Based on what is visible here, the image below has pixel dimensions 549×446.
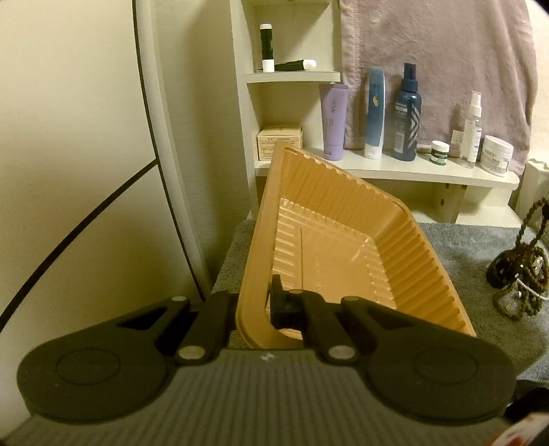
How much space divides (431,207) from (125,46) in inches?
22.97

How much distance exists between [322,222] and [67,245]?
318 mm

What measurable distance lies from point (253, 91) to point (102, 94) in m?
0.209

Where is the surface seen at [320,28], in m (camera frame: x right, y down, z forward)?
(0.077, -0.281, 0.303)

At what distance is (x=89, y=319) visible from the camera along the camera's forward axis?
24.6 cm

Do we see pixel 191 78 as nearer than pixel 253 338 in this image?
No

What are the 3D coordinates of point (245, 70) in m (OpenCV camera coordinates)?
(-0.029, -0.179, 0.278)

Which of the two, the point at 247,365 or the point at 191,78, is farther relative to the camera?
the point at 191,78

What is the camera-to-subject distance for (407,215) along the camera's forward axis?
308 mm

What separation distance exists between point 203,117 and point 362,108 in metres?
0.264

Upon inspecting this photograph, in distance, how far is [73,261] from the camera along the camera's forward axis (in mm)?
233

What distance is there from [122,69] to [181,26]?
0.128 m

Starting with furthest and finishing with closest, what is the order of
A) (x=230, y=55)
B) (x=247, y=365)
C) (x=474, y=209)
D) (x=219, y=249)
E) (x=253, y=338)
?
(x=219, y=249)
(x=474, y=209)
(x=230, y=55)
(x=253, y=338)
(x=247, y=365)

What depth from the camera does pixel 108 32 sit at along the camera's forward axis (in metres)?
0.229

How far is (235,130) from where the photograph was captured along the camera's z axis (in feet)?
1.367

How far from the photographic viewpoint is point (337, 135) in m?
0.334

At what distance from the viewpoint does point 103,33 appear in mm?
221

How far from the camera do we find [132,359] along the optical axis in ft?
0.165

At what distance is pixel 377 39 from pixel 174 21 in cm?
32.7

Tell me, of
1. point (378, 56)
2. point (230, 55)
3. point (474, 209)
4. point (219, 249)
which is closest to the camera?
point (378, 56)

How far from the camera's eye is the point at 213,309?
0.279 ft

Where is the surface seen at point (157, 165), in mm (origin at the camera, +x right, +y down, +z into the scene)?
(-191, -87, 403)

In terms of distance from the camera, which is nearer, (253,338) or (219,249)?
(253,338)
